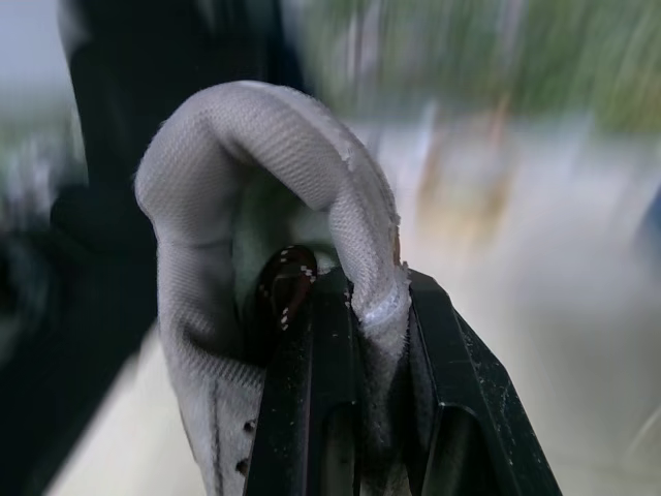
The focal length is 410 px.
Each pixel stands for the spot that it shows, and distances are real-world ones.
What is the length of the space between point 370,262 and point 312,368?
1.9cm

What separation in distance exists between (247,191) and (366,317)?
40mm

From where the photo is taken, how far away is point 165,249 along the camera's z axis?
3.38 inches

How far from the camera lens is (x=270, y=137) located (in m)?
0.07

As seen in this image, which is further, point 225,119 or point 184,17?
point 184,17

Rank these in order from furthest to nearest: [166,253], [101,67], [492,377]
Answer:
[101,67], [166,253], [492,377]

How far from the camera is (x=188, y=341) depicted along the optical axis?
7.8 cm

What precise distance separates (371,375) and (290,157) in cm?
3.8

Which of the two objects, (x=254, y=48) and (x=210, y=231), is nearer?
(x=210, y=231)

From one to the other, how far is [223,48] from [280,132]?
2.869ft

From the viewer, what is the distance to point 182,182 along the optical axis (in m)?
0.07

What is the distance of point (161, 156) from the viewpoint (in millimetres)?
73

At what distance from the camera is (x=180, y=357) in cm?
7.7

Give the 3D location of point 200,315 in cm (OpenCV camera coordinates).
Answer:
(-2.7, 1.4, 8.2)

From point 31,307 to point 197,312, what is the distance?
3.119 ft

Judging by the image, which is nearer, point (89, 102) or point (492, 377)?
point (492, 377)

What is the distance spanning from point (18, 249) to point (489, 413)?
1.05 meters

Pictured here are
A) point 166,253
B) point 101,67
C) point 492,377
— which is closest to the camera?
point 492,377

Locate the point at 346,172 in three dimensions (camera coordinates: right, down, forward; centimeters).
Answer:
(0.2, -1.2, 6.7)

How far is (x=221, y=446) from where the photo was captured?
0.247 feet

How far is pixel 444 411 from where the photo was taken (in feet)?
0.19

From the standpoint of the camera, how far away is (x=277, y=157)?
67 millimetres

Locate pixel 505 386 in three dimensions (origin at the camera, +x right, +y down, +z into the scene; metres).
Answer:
(0.026, 0.021, 0.061)
